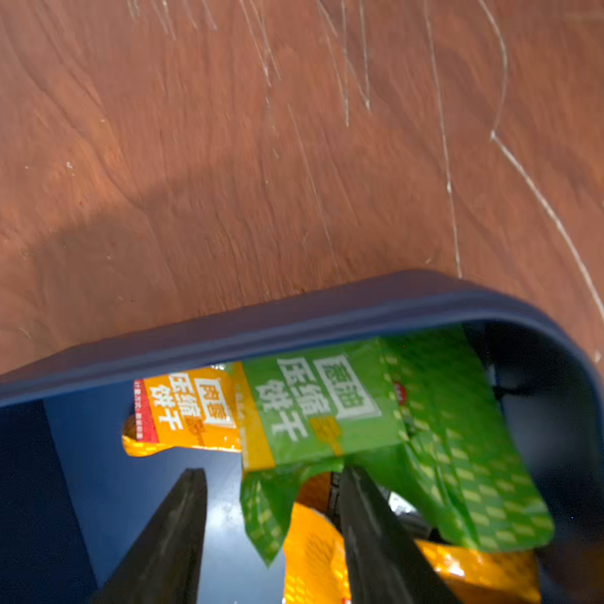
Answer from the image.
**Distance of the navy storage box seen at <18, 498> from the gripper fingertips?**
11.4 centimeters in a straight line.

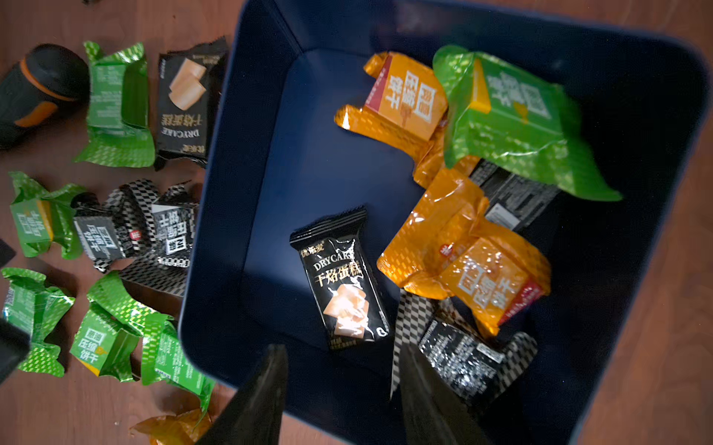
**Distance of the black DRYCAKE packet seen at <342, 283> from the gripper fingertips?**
6.5 centimeters in a straight line.

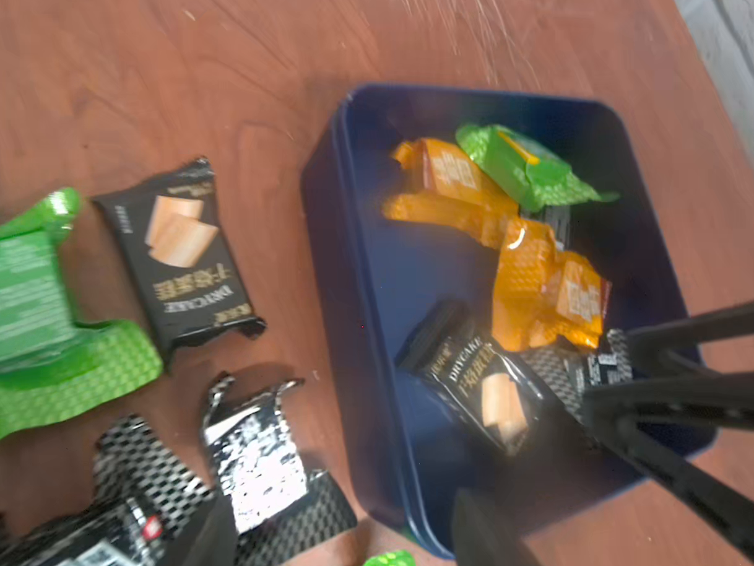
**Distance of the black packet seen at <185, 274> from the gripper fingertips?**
11.9 centimeters in a straight line.

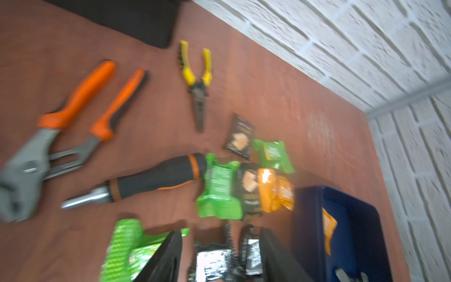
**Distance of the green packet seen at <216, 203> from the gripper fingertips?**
12.6 centimeters in a straight line.

